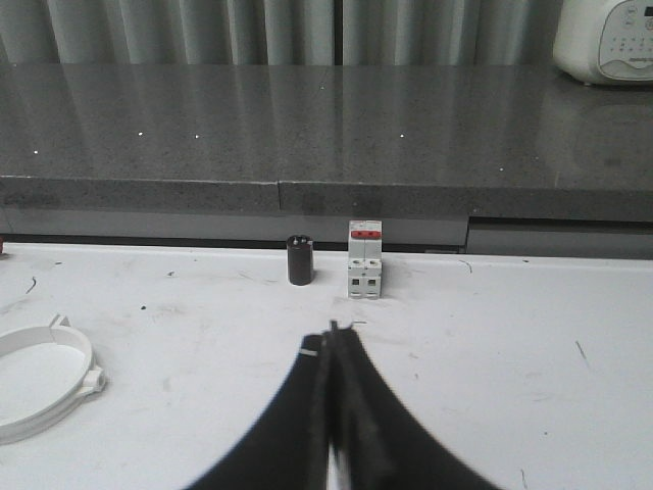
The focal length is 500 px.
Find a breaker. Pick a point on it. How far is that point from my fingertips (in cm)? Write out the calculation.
Where the fingertips would meet: at (336, 371), depth: about 11.7 cm
Breaker: at (365, 239), depth: about 52.7 cm
Ahead = object depth - fingertip depth = 52.7 - 11.7 = 41.0 cm
Right of the fingertips: about 4.2 cm
Down from the fingertips: about -2.6 cm
Total distance = sqrt(ahead^2 + right^2 + down^2) = sqrt(41.0^2 + 4.2^2 + (-2.6)^2) = 41.3 cm
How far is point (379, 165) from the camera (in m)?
0.621
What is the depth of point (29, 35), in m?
1.190
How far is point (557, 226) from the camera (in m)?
0.599
